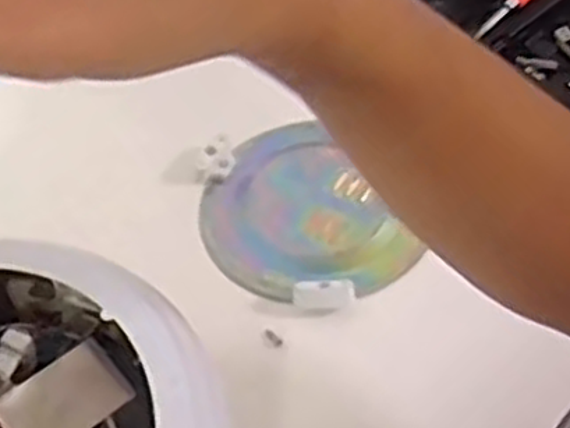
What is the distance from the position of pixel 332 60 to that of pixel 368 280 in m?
0.314

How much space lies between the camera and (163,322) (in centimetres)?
36.2

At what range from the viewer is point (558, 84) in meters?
0.655

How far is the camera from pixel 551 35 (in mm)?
679

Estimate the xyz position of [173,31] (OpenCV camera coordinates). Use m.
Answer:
(-0.027, -0.045, 0.225)

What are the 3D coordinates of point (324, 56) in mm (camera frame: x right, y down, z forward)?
(11, -46, 260)

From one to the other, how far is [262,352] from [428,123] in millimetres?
278

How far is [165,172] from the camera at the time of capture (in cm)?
63.0

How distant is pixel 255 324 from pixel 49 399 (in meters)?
0.195

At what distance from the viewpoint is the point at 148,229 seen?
61.6cm

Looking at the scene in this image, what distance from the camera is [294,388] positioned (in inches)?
20.93

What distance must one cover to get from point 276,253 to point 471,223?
0.263 m

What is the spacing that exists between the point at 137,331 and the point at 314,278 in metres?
0.229

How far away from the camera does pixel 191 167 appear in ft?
2.089

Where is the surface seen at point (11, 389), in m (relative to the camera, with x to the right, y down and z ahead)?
(-0.108, 0.070, 0.383)

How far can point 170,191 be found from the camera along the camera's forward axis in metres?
0.626

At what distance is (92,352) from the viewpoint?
0.391 meters

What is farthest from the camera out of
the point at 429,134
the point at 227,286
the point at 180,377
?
the point at 227,286

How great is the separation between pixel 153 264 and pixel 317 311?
11.6 centimetres

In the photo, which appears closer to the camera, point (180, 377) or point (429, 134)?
point (429, 134)

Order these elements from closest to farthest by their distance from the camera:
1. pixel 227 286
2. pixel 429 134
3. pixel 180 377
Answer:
pixel 429 134 < pixel 180 377 < pixel 227 286

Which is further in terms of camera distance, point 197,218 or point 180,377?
point 197,218
